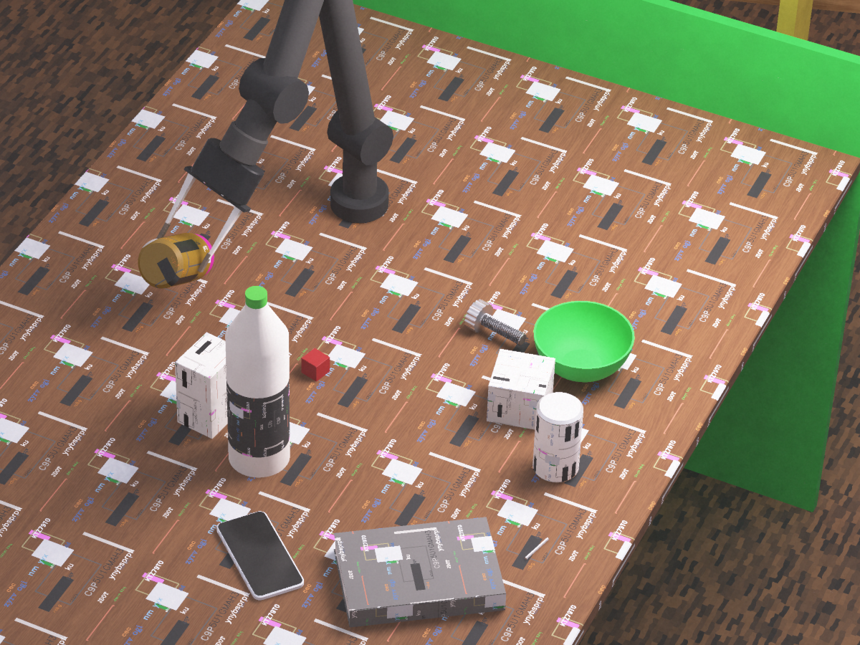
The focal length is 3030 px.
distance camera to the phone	13.7 feet
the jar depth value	14.5 feet
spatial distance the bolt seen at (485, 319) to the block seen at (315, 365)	0.9 feet
